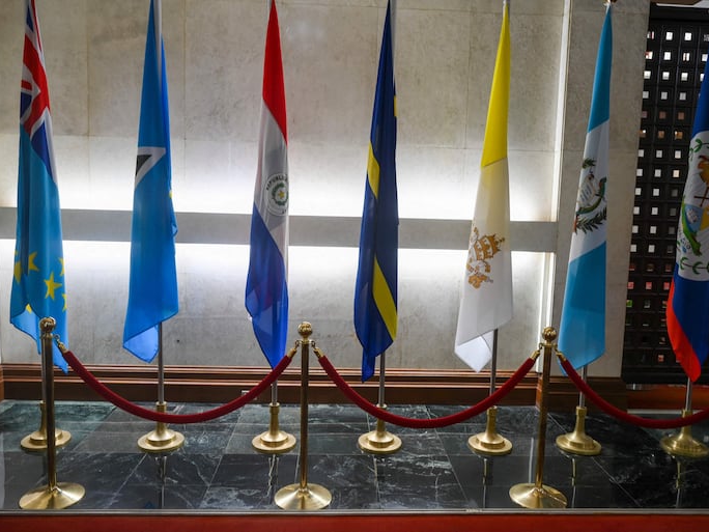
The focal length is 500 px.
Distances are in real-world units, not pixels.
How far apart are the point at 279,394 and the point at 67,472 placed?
6.20ft

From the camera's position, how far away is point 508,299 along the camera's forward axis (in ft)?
12.9

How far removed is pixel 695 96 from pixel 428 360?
13.0 feet

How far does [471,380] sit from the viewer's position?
5081 mm

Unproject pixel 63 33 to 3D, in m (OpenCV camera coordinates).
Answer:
(-2.71, -2.16, 4.70)

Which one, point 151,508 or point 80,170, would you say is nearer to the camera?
point 151,508

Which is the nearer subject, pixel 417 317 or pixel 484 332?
pixel 484 332

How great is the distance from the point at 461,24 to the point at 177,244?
3.48 metres

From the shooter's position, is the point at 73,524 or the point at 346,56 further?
the point at 346,56

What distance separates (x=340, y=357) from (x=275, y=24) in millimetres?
3080

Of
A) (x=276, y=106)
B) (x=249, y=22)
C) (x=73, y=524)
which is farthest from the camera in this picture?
(x=249, y=22)

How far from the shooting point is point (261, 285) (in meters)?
3.82

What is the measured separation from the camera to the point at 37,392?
16.1 feet

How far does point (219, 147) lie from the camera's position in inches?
191

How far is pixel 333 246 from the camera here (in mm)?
4836

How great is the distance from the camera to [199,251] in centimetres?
494

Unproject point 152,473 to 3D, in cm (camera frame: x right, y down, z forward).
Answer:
(-144, 148, 360)

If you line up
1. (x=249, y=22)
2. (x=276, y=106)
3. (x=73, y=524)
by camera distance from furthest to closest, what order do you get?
(x=249, y=22)
(x=276, y=106)
(x=73, y=524)

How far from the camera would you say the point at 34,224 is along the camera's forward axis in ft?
12.7

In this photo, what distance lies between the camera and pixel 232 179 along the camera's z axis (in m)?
4.88

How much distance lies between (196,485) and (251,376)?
1.57m

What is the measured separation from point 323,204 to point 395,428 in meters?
2.21

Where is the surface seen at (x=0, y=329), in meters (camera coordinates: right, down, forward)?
(-3.44, 0.61, 4.91)
